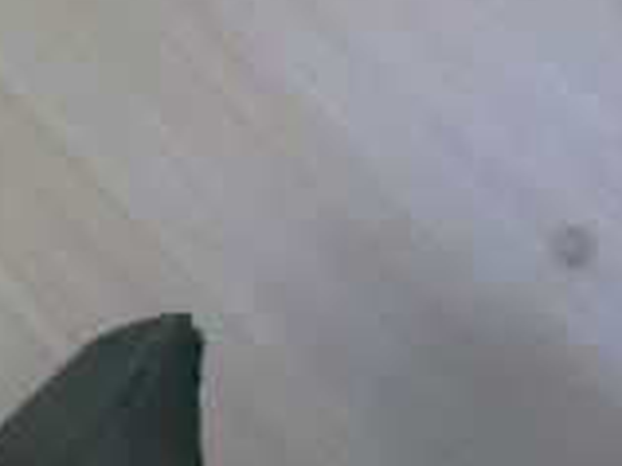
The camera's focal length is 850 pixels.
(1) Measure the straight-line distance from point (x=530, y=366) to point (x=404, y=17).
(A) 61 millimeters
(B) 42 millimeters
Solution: (A) 61 millimeters
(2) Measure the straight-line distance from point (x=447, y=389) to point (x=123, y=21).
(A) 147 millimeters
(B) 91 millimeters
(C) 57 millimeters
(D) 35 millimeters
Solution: (B) 91 millimeters
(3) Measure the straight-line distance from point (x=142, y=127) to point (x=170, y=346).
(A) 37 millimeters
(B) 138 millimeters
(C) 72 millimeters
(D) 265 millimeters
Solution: (C) 72 millimeters
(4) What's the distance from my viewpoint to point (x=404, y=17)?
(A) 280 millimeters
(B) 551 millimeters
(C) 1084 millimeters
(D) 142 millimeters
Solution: (D) 142 millimeters
